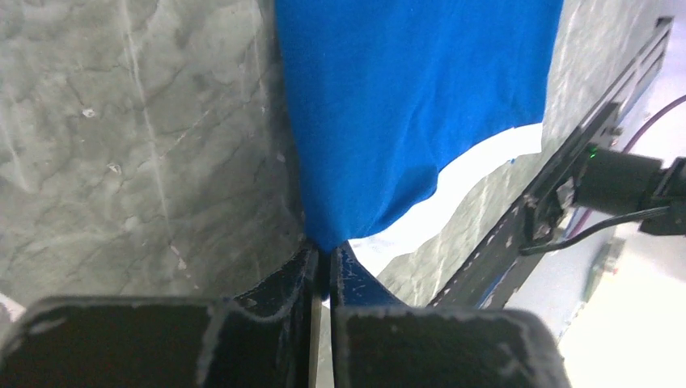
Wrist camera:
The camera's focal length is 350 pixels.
Q: State the distance between the gripper fingertips and the blue cloth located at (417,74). A rough figure will do.
A: About 3 inches straight-line.
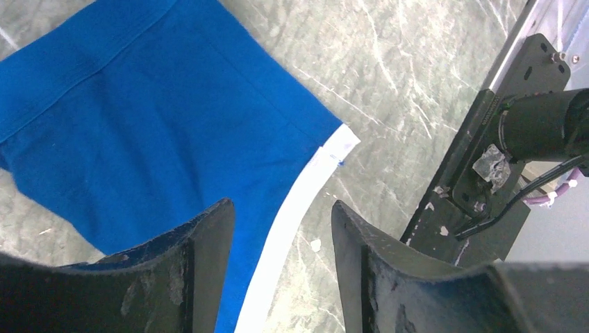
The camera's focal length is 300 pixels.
Q: State the distance between the gripper fingertips and the blue cloth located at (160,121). A rough figure will do.
A: About 4 inches straight-line.
